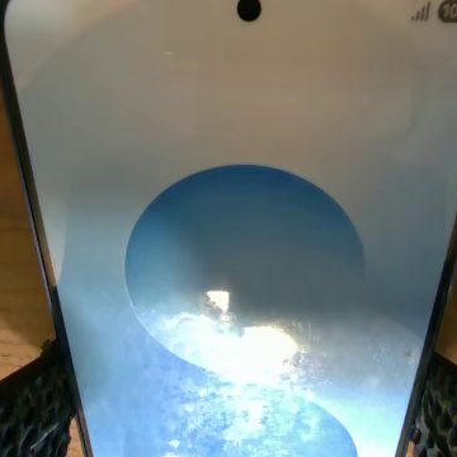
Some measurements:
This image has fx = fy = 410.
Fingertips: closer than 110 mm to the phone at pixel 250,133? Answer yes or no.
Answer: Yes
